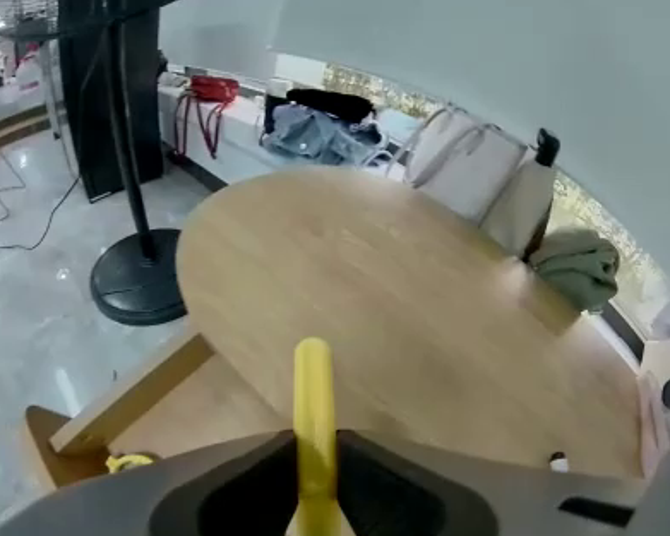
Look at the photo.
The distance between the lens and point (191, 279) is 0.205m.
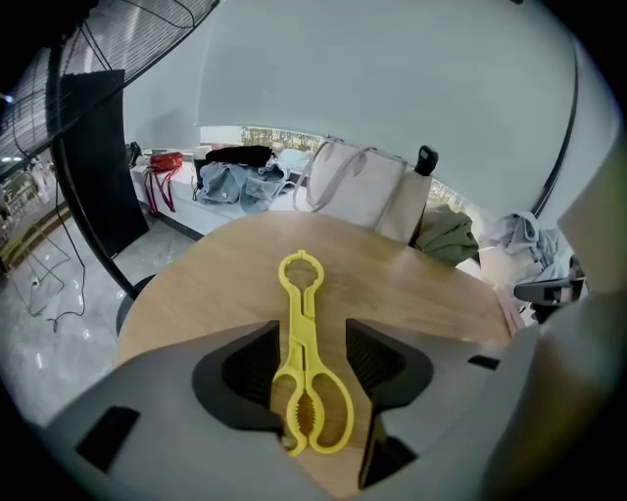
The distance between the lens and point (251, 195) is 0.409m.
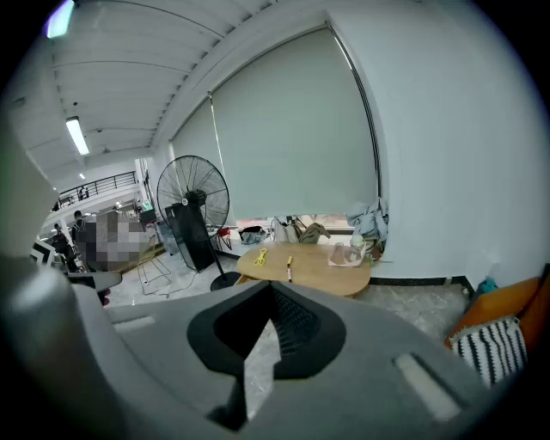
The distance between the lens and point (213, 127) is 1.545m.
